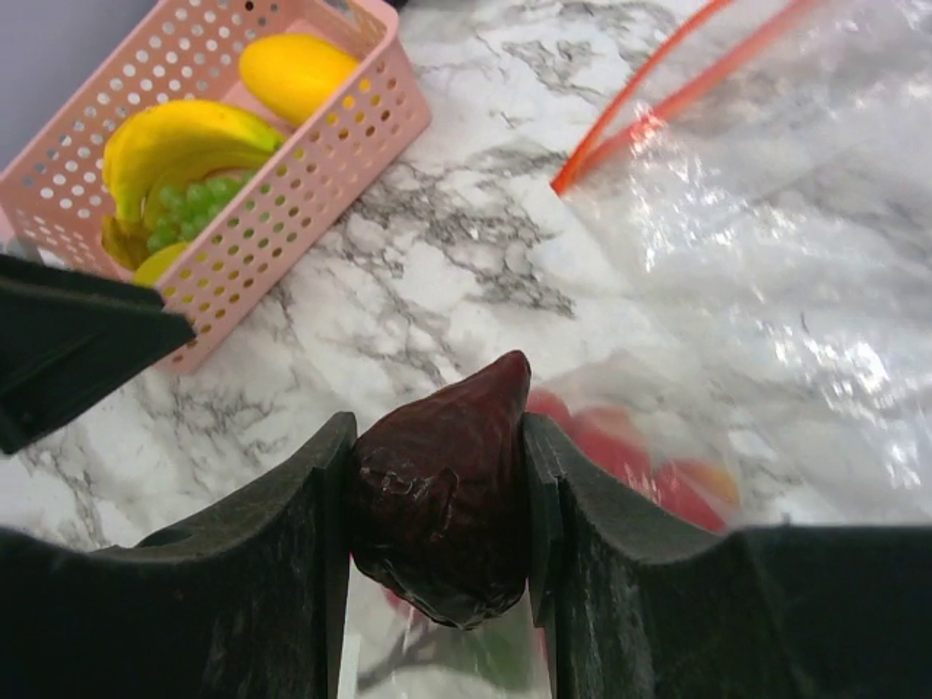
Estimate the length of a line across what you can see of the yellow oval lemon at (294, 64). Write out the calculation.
Physical span ≈ 6.4 cm
Opposite edges: (260, 101), (322, 36)
Apparent span = √((322 − 260)² + (101 − 36)²) = 90 px
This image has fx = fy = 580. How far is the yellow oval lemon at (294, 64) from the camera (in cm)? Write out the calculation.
Distance from the camera = focal length × physical span / apparent span = 580 × 6.4 / 90 = 41.2 cm
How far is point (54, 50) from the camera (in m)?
0.555
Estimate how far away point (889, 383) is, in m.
0.280
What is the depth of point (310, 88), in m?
0.391
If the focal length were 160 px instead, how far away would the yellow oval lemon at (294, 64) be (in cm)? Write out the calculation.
Distance from the camera = focal length × physical span / apparent span = 160 × 6.4 / 90 = 11.4 cm
